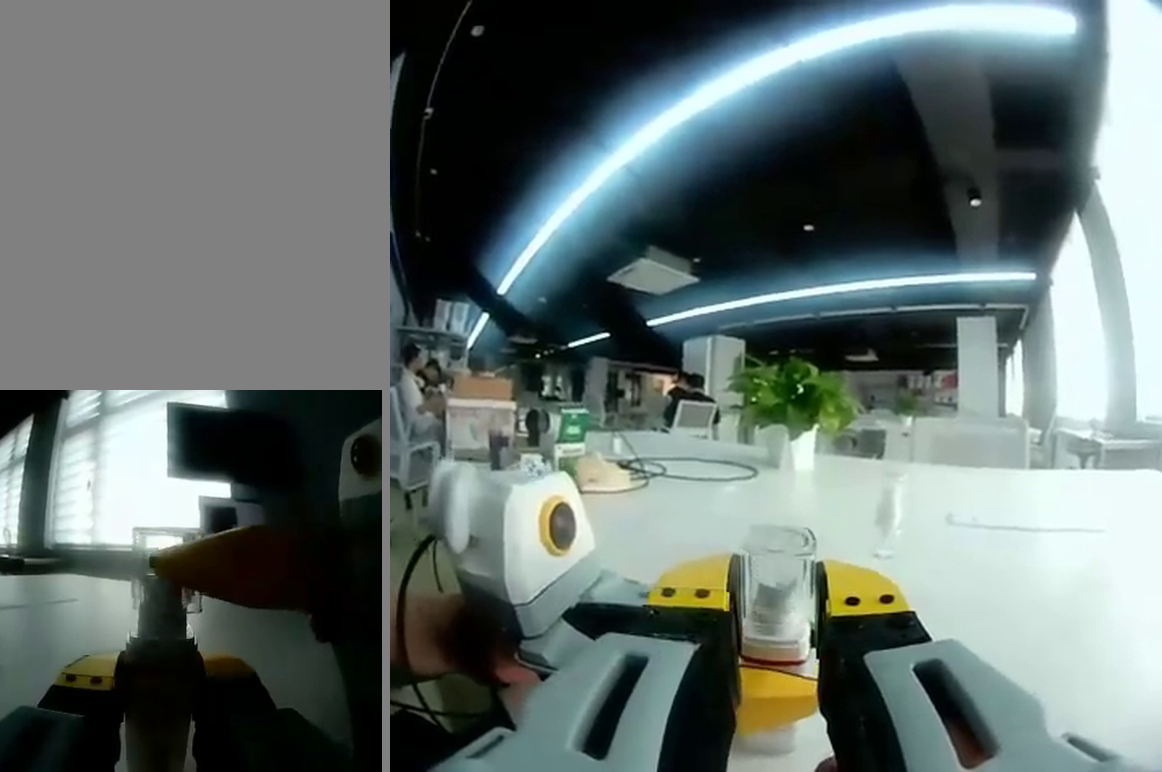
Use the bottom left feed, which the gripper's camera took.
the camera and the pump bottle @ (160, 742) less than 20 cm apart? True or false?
true
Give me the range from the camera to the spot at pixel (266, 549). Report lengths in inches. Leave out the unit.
2.8
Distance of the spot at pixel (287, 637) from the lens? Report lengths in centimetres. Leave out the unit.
35.9
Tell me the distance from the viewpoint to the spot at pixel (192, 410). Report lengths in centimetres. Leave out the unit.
88.6
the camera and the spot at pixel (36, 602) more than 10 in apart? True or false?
true
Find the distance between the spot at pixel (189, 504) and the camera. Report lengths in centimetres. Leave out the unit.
142.5
